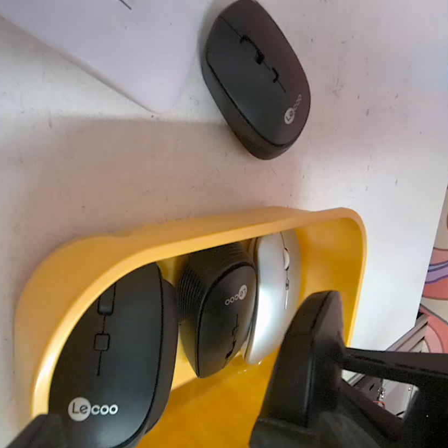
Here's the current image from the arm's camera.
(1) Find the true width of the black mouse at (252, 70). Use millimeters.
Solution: 60 mm
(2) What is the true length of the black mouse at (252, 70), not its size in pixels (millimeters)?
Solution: 85 mm
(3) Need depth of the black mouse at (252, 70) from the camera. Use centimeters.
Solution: 21.1 cm
